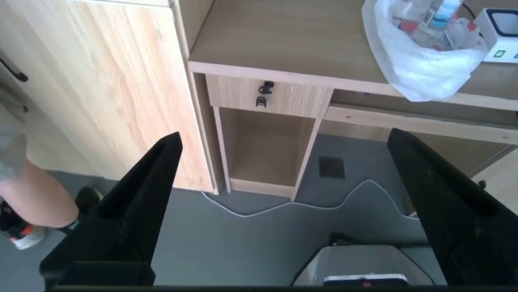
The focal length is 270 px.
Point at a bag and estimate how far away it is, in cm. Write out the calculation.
Pixel: (426, 73)
Edge pixels: (367, 36), (469, 76)
Apparent span = √((469 − 367)² + (76 − 36)²) = 110 px
True span ≈ 21.6 cm
Distance from the camera = focal length × true span ÷ apparent span = 270 × 21.6 ÷ 110 = 53.0 cm
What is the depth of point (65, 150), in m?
0.952
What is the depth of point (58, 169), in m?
1.108
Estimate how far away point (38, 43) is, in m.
0.577
